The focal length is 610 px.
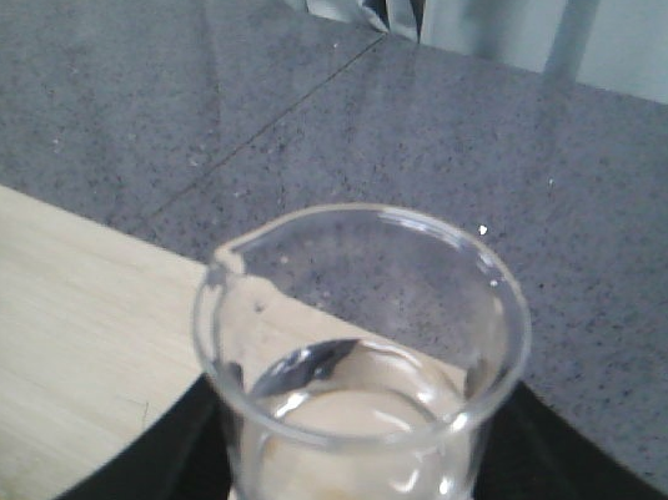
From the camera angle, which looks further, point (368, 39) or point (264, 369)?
point (368, 39)

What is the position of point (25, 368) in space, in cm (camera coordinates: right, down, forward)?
(-10.9, 4.2, 22.4)

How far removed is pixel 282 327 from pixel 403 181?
256mm

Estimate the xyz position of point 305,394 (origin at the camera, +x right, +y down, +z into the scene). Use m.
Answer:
(-0.006, 0.030, 0.126)

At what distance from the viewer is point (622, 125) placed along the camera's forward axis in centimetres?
41.8

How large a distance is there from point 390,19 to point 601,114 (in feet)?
0.63

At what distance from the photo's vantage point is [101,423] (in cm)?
20.8

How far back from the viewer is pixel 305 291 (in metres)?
0.11

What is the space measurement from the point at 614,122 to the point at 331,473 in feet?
1.34

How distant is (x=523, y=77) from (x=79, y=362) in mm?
384

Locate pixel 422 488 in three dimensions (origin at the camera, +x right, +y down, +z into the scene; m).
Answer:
(0.013, 0.035, 0.089)

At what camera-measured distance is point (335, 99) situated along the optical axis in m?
0.43

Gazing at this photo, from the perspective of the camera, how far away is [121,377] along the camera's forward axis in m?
0.22

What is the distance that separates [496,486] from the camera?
0.10 metres

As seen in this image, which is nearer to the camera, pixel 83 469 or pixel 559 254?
pixel 83 469

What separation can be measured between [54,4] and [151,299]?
0.40 metres

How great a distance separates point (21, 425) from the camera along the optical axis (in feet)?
0.68

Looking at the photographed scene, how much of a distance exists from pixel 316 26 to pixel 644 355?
386 millimetres

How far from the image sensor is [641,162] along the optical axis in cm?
38.2

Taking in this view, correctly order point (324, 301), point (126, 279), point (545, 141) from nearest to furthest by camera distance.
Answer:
point (324, 301) → point (126, 279) → point (545, 141)

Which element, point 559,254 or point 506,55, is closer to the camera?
point 559,254

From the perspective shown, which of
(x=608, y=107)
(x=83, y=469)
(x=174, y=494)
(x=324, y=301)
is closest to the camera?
(x=174, y=494)

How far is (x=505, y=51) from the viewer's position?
0.50 meters
